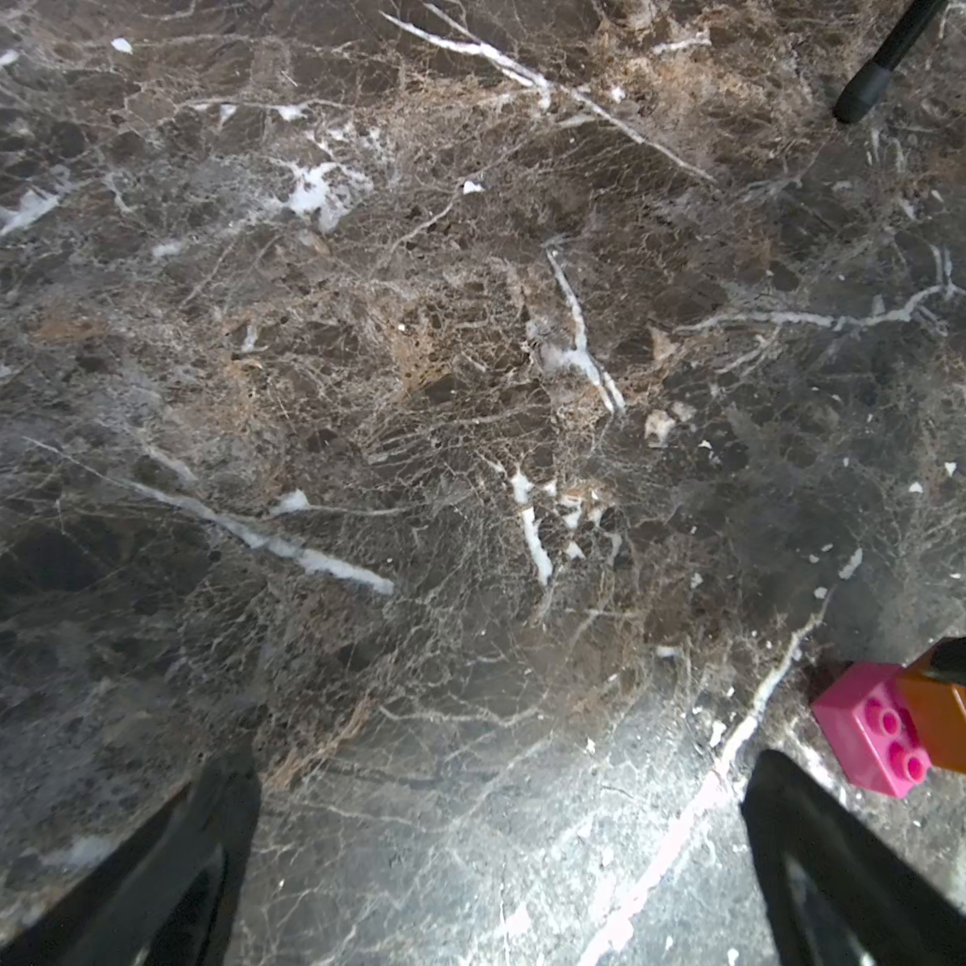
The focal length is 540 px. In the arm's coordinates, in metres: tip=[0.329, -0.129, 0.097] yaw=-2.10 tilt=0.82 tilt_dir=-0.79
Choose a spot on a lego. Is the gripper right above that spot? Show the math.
Lego: pixel (961, 727)
Where the gripper would land: (421, 723)
Offset right in the picture ≈ 0.170 m
Offset up in the picture ≈ -0.002 m
Picture right, in the arm's axes = (cos(yaw), sin(yaw)) = (cos(-2.10), sin(-2.10)) = (-0.505, -0.863)
Picture up, in the arm's axes = (-sin(yaw), cos(yaw)) = (0.863, -0.505)
Move = offset right * picture right + offset up * picture up = 0.170 * (-0.505, -0.863) + (-0.002) * (0.863, -0.505) = (-0.088, -0.146) m
New position = tip + move = (0.329, -0.129) + (-0.088, -0.146) = (0.241, -0.275) m
Distance to move = sqrt((-0.088)^2 + (-0.146)^2) = 0.170 m
Lined up (within 0.02 m)? 0.170 >= 0.02, so no
